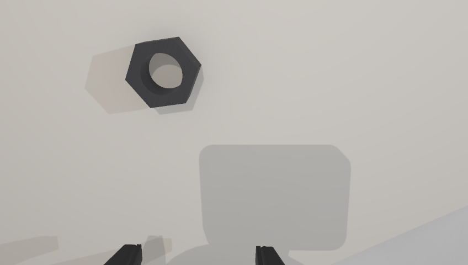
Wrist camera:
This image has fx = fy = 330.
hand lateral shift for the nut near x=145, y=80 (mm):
21 left
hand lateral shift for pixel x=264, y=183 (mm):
30 right
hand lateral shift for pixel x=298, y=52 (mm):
43 right
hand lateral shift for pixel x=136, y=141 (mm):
31 left
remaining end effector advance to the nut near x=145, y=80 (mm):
20
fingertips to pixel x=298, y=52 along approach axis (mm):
28
